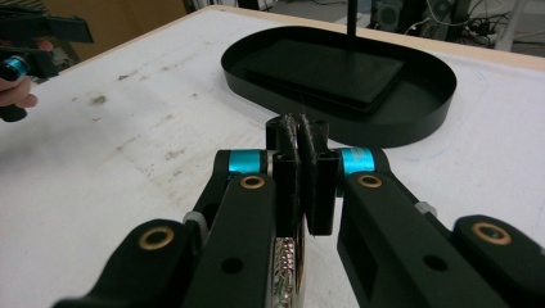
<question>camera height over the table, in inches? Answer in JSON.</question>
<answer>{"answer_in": 7.5}</answer>
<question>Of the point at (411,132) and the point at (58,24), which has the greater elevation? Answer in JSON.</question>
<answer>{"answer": "point at (58,24)"}</answer>
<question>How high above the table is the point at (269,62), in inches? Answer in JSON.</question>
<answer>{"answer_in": 0.8}</answer>
